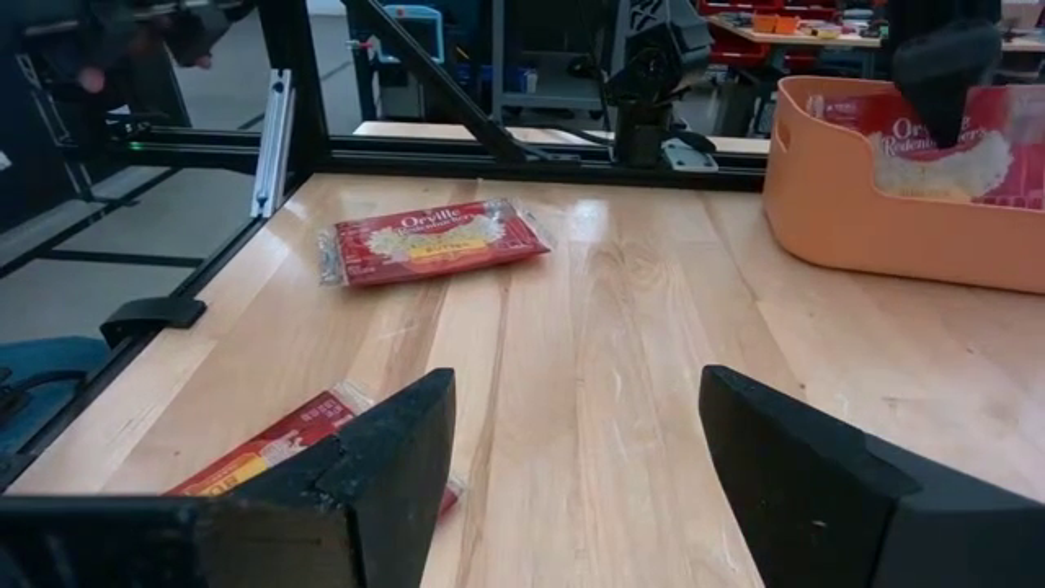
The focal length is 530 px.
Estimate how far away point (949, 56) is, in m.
0.339
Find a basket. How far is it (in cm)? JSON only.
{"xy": [851, 227], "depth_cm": 40.3}
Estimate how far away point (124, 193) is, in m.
2.376
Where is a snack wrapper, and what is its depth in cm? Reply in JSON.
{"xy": [343, 402], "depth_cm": 28.8}
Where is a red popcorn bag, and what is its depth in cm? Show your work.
Pixel: (448, 239)
Endpoints: (322, 259), (540, 226)
Span in the image = √((540 − 322)² + (259 − 226)²) = 220 px
Real span ≈ 18.0 cm
Distance from the camera = focal length × real span / span in the image = 530 × 18.0 / 220 = 43.4 cm
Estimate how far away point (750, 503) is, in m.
0.086
